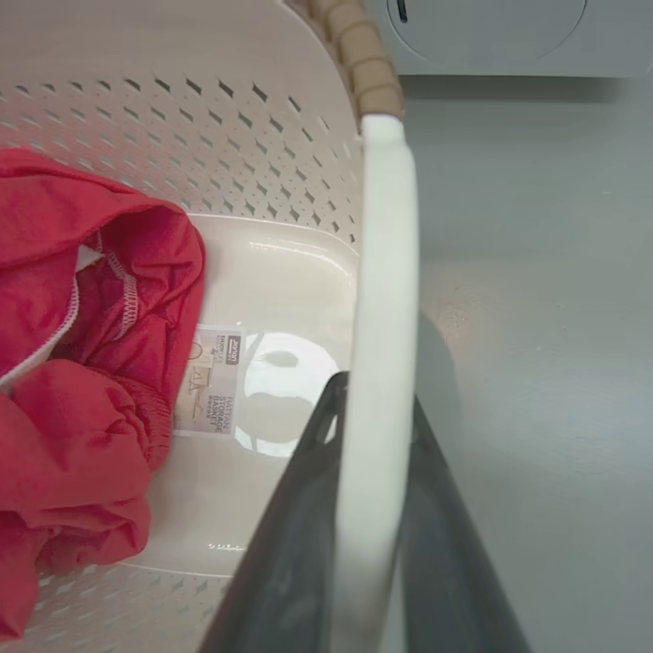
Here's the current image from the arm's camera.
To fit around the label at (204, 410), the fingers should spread 0.03 meters.
